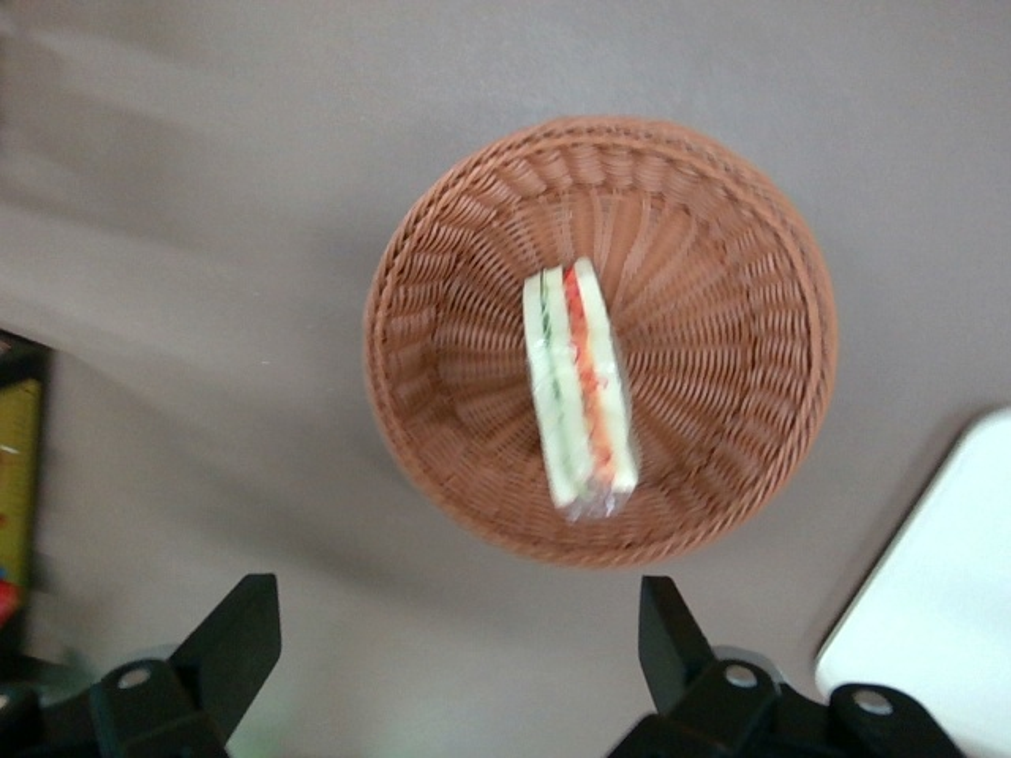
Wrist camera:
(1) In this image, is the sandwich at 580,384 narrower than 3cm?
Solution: No
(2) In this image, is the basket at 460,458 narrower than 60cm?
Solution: Yes
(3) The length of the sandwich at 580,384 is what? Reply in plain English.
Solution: From one end to the other, the sandwich at 580,384 is roughly 159mm.
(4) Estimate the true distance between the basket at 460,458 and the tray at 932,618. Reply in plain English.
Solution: The segment joining the basket at 460,458 and the tray at 932,618 has a length of 386mm.
